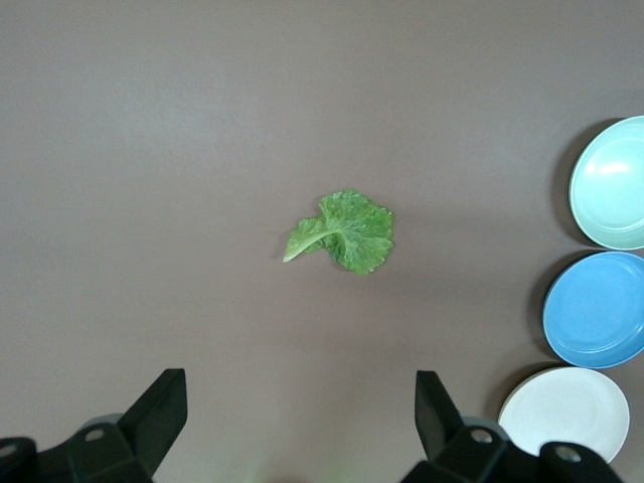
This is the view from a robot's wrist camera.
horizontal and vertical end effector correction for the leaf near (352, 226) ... 5.1 cm right, then 5.3 cm up
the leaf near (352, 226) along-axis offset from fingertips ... 42.7 cm
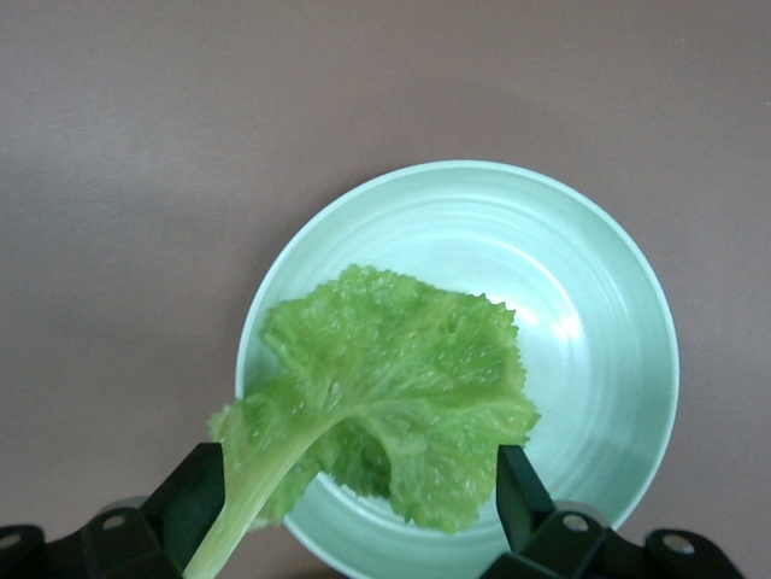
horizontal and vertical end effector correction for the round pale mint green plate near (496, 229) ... 6.1 cm right, then 8.8 cm up
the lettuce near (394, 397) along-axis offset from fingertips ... 4.6 cm
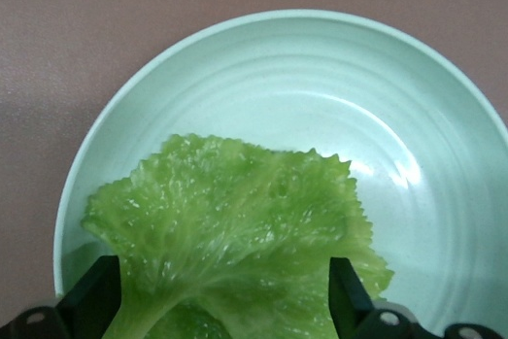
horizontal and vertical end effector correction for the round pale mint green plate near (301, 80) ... 3.4 cm right, then 8.8 cm up
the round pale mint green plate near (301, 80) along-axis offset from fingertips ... 1.3 cm
